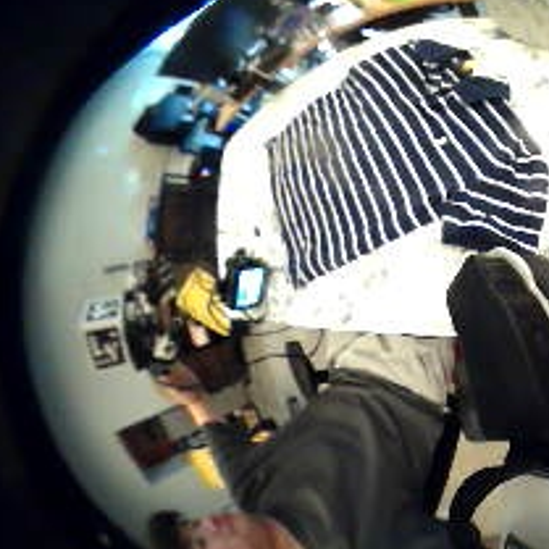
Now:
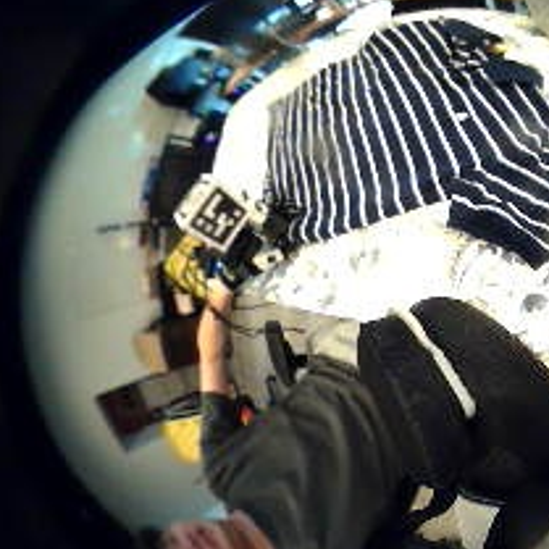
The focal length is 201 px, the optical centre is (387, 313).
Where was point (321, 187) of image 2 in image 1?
[327, 218]
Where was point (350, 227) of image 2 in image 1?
[359, 253]
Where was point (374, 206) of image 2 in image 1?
[376, 231]
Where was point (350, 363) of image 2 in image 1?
[369, 371]
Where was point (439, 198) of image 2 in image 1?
[432, 219]
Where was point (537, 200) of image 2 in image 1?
[516, 208]
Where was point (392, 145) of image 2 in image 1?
[385, 174]
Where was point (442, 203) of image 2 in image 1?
[435, 223]
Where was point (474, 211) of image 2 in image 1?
[463, 228]
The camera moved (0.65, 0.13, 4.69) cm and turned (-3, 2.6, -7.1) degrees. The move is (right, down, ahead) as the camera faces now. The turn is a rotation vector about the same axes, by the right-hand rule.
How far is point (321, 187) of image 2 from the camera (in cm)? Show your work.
Match in image 1: (327, 218)
Lens distortion: too large to triangulate
Depth by eye: about 32.5 cm
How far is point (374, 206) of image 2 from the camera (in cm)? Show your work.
Match in image 1: (376, 231)
Lens distortion: too large to triangulate
Depth by eye: about 29.0 cm
